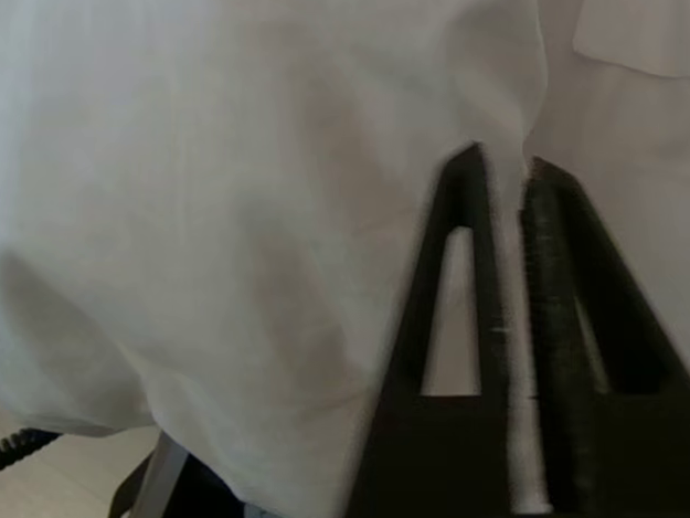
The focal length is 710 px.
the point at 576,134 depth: 19.5 centimeters
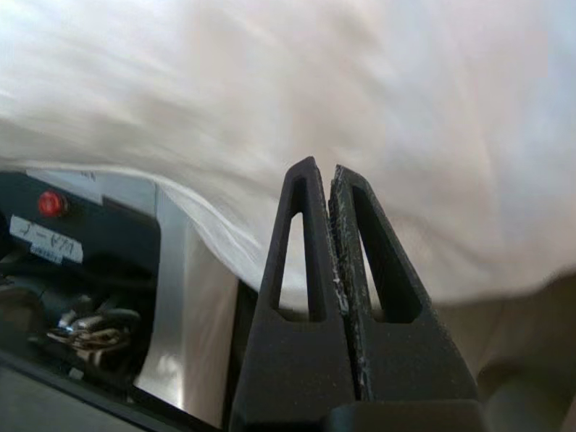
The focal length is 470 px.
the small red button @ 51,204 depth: 54.8 centimeters
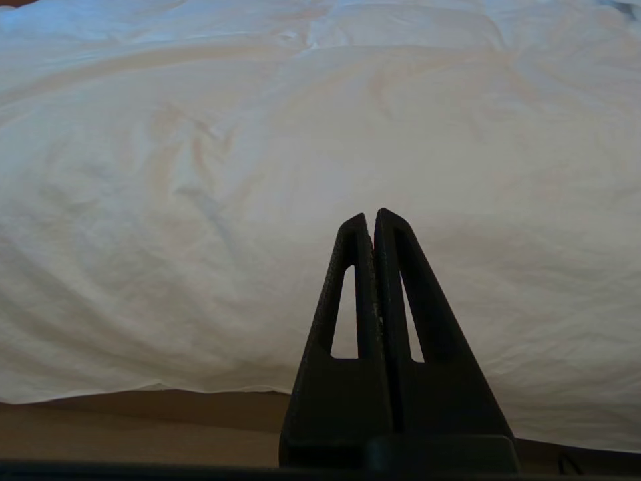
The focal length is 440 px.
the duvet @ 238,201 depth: 38.9 centimeters
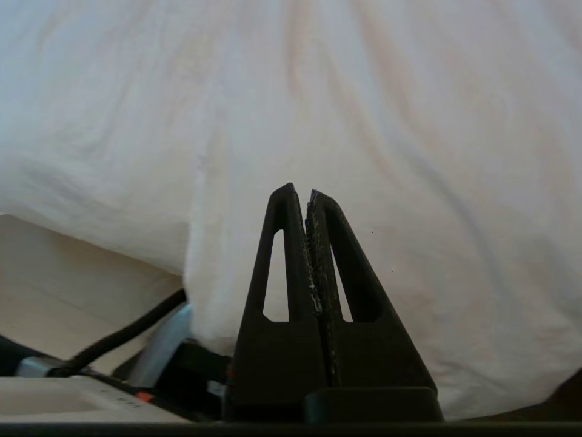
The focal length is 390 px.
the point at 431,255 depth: 29.3 centimeters
